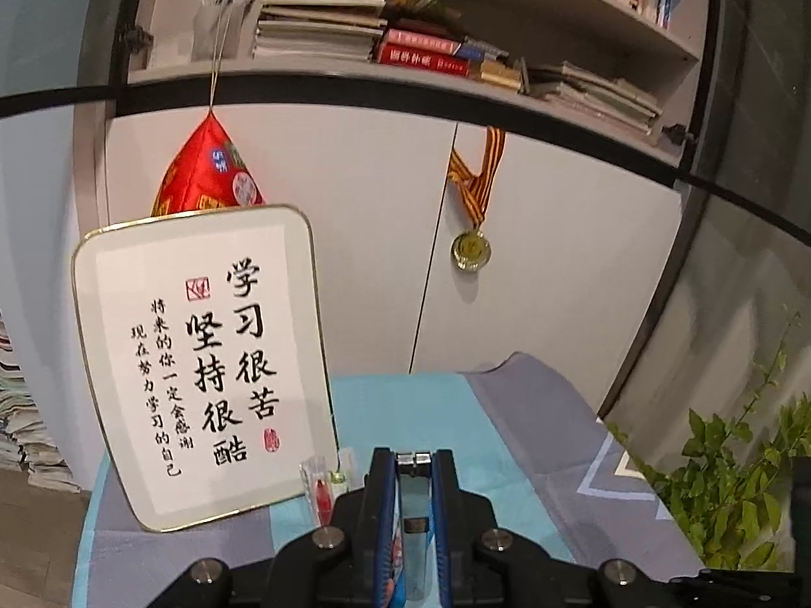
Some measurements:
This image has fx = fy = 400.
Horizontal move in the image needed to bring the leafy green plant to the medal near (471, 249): left.
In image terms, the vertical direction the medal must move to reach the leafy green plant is down.
